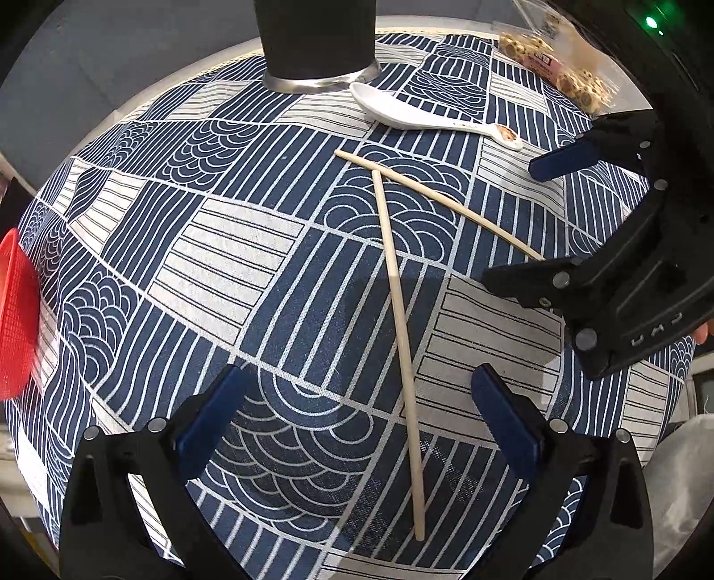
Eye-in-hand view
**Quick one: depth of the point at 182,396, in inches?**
Around 4.1 inches.

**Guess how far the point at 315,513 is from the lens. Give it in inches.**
Around 3.4 inches.

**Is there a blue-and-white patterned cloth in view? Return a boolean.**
True

